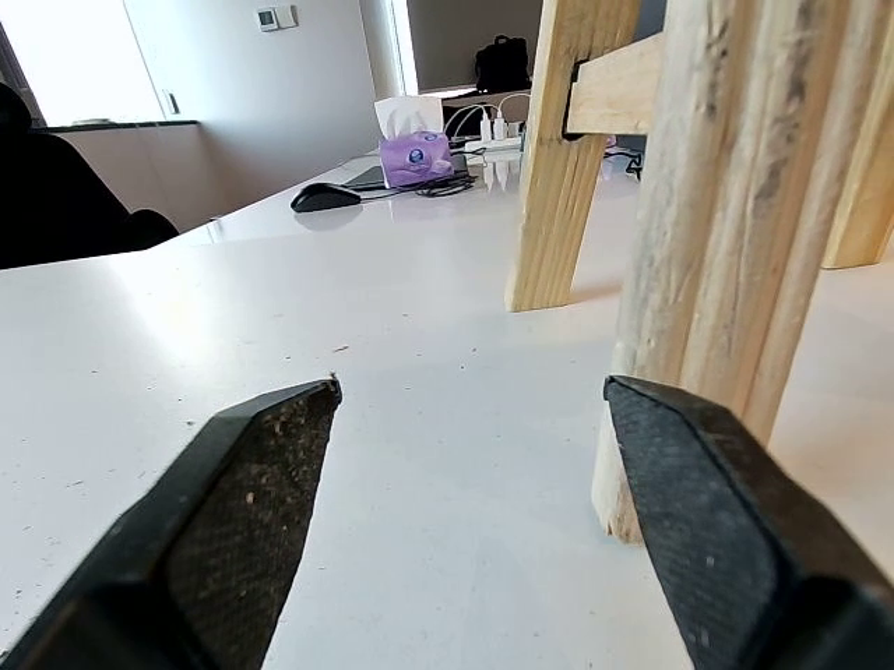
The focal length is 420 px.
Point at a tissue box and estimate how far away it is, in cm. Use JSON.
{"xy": [414, 159], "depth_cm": 73.5}
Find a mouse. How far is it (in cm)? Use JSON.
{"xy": [321, 196], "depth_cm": 73.7}
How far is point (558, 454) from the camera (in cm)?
16.7
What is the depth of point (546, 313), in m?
0.29
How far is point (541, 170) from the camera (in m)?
0.23
